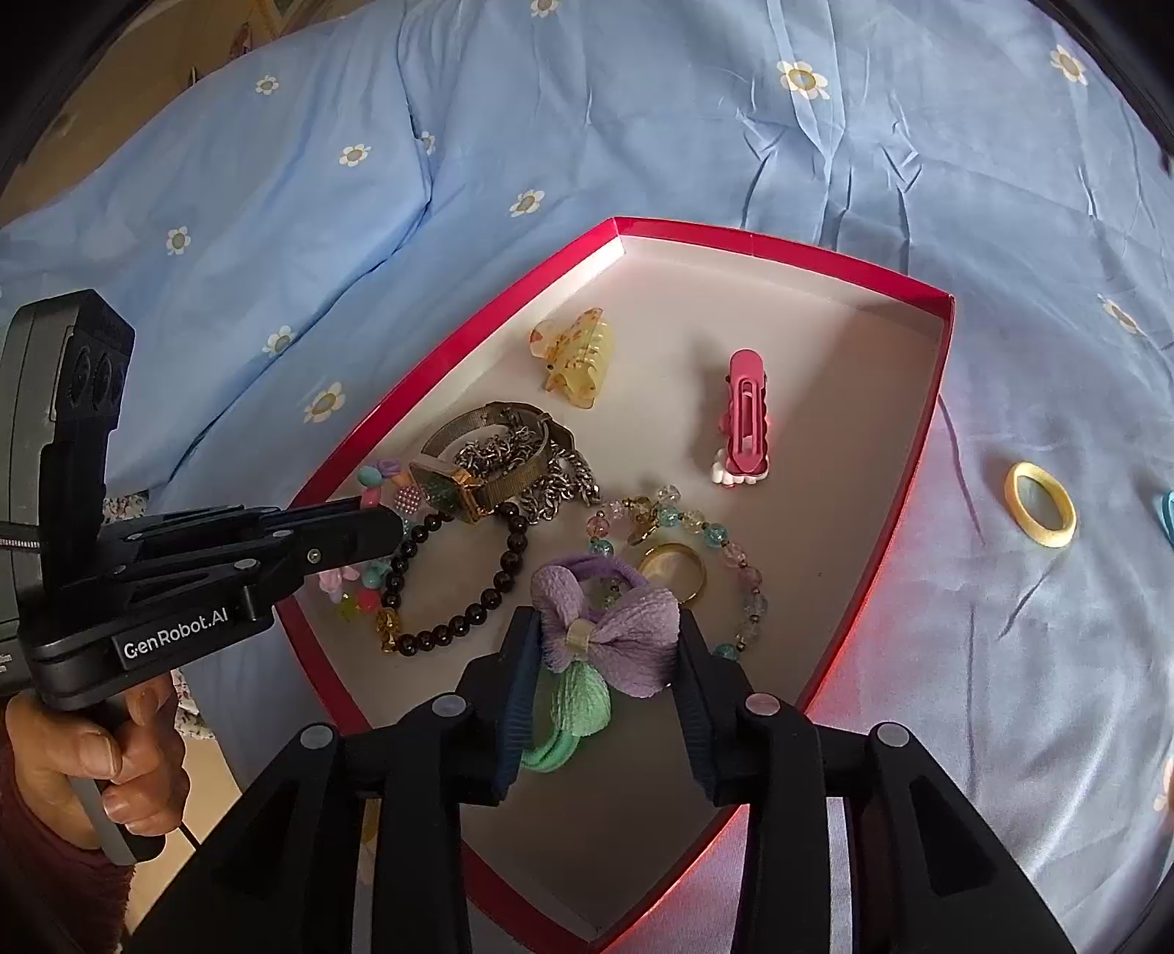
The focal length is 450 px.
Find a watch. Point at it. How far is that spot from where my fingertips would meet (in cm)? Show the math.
Where the fingertips would meet: pixel (600, 627), depth ~ 12.9 cm
Watch: pixel (462, 494), depth ~ 15.6 cm
Forward = object depth - fingertip depth = 15.6 - 12.9 = 2.7 cm
Right of the fingertips ~ -4.9 cm
Down from the fingertips ~ -4.0 cm
Straight-line distance = sqrt(forward**2 + right**2 + down**2) = sqrt(2.7**2 + (-4.9)**2 + (-4.0)**2) = 6.9 cm
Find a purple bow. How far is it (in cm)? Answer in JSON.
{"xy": [629, 641], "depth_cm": 10.3}
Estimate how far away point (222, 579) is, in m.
0.084
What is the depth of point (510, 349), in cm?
23.8
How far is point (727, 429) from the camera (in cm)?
16.3
